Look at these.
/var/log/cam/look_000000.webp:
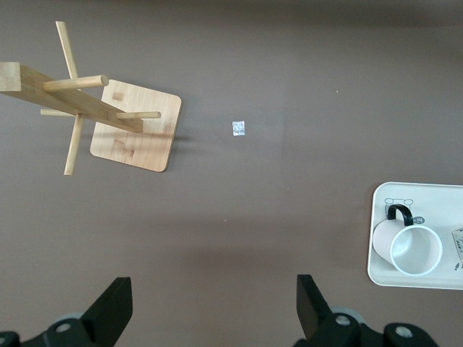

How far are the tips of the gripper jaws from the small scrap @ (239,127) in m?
0.444m.
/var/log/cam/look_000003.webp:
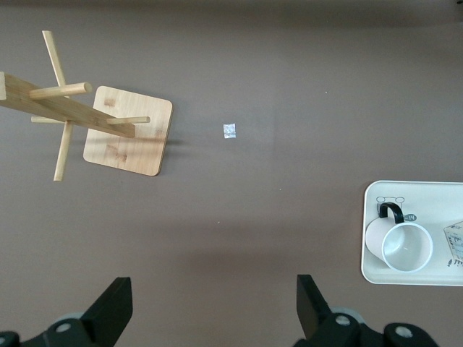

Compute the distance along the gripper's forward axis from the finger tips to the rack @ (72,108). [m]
0.191m.
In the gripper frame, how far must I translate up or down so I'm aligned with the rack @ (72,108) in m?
0.130m up.
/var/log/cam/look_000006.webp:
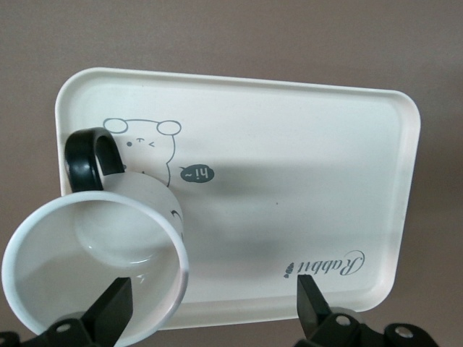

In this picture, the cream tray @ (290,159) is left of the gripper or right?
Right.
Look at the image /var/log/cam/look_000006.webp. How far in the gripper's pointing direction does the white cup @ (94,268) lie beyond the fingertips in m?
0.044m.
